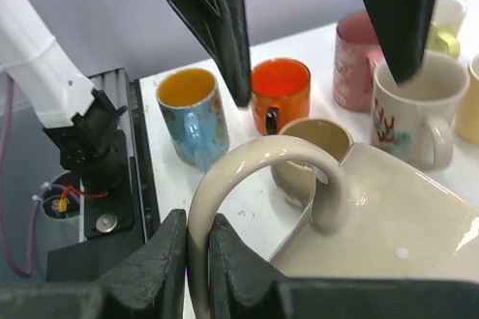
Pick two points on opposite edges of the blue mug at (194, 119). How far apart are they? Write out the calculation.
True size ≈ 7.9 cm
Opposite edges: (167, 129), (222, 110)
Size in the image = sqrt((222 - 167)^2 + (129 - 110)^2) = 58 px
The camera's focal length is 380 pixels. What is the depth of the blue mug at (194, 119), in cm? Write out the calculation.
Distance = focal length * true size / size in the image = 380 * 7.9 / 58 = 51.8 cm
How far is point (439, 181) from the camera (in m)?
0.47
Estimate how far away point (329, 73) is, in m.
0.64
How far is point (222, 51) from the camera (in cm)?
16.6
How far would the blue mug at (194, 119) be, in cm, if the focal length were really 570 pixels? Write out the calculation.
Distance = focal length * true size / size in the image = 570 * 7.9 / 58 = 77.6 cm
